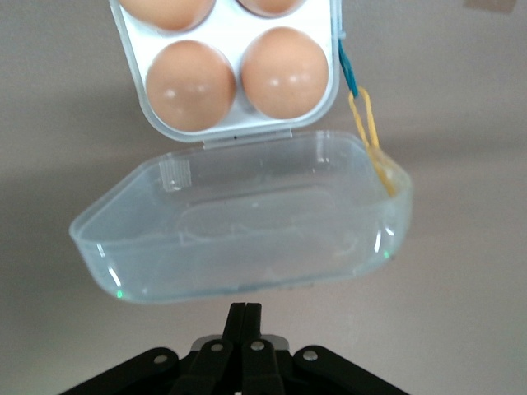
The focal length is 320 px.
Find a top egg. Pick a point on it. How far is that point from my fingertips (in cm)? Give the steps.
Where the fingertips would meet: pixel (246, 321), depth: about 16.4 cm
Top egg: pixel (176, 16), depth: about 13.1 cm
Forward = object depth - fingertip depth = 13.1 - 16.4 = -3.3 cm
Right of the fingertips: about -2.7 cm
Down from the fingertips: about -13.9 cm
Straight-line distance = sqrt(forward^2 + right^2 + down^2) = sqrt((-3.3)^2 + (-2.7)^2 + (-13.9)^2) = 14.5 cm
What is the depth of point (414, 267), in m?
0.265
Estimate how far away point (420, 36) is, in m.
0.184
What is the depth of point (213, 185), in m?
0.218
